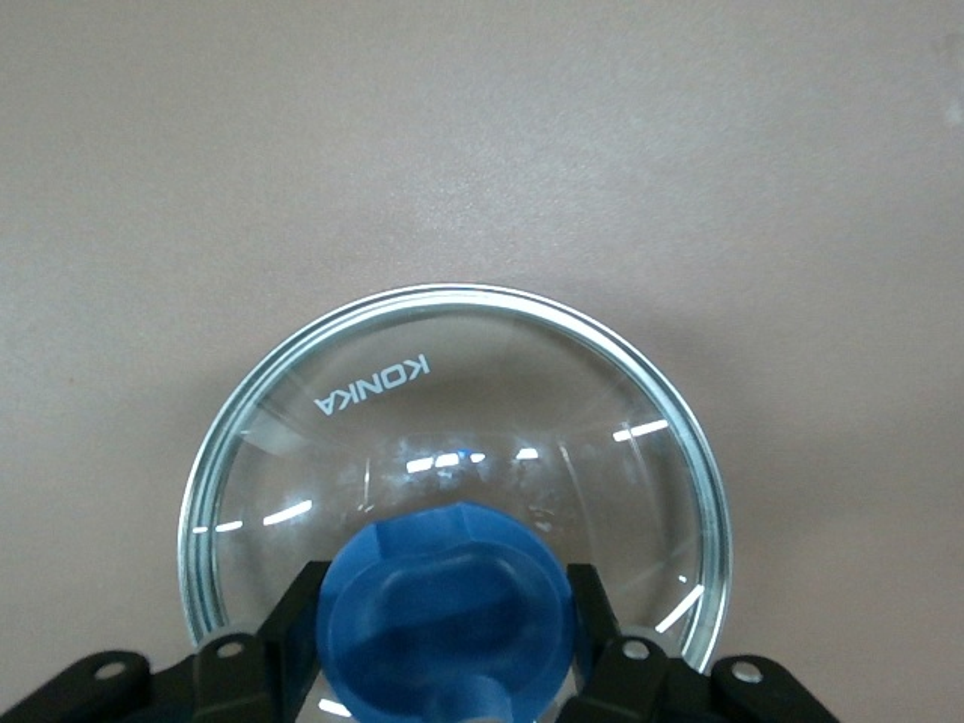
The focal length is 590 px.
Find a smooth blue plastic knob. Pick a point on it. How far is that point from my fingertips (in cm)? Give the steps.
Where the fingertips would meet: pixel (450, 588), depth ≈ 16.4 cm
Smooth blue plastic knob: pixel (446, 609), depth ≈ 13.5 cm
Forward = object depth − fingertip depth = 13.5 − 16.4 = -2.9 cm
Right of the fingertips ≈ 0.1 cm
Down from the fingertips ≈ -0.6 cm
Distance = √(forward² + right² + down²) = √((-2.9)² + 0.1² + (-0.6)²) = 3.0 cm
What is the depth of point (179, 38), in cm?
18.7
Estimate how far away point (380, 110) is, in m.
0.190
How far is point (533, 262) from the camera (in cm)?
19.6
